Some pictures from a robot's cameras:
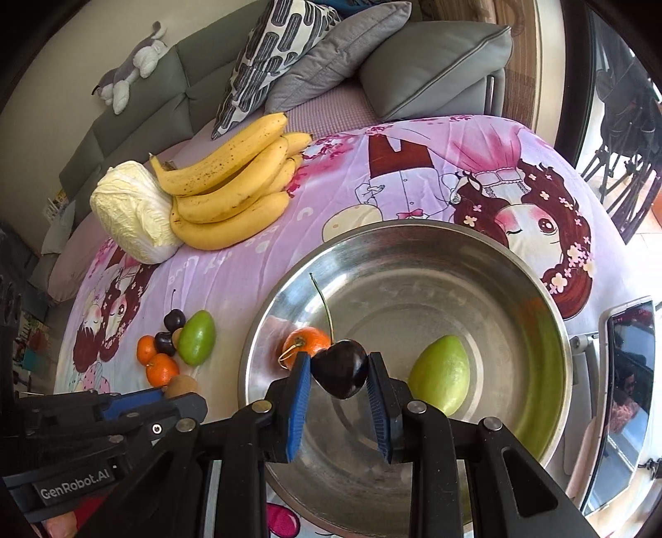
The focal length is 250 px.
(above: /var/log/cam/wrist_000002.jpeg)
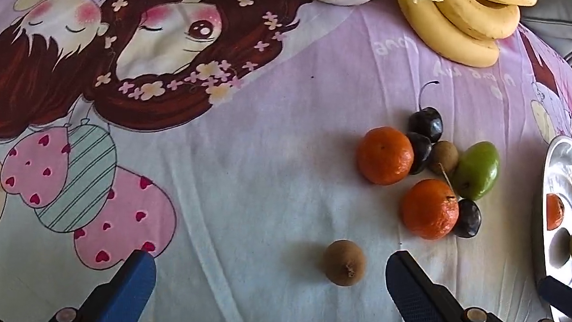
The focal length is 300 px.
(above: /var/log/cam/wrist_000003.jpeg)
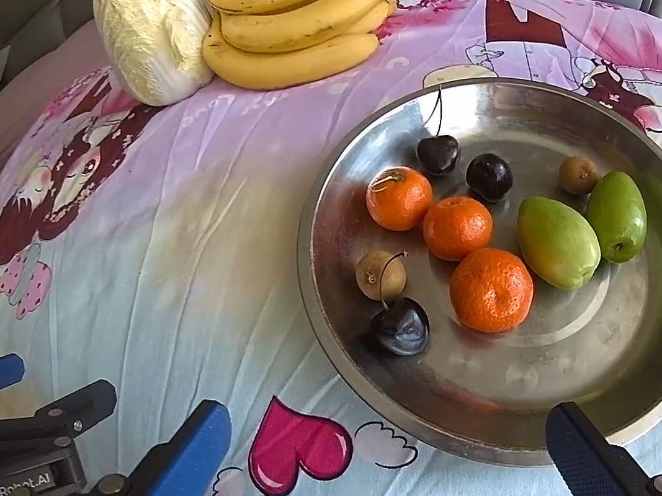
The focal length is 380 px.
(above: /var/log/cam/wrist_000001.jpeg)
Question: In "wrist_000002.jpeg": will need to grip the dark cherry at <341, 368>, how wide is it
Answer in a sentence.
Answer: The estimated width of the dark cherry at <341, 368> is 0.027 meters.

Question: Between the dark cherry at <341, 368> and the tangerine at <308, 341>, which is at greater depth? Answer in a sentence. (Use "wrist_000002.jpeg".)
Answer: When the dark cherry at <341, 368> and the tangerine at <308, 341> are compared by camera distance, the farther is the tangerine.

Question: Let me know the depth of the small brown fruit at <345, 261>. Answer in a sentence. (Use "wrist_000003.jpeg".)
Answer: Measured from the camera, the small brown fruit at <345, 261> is 0.155 meters away.

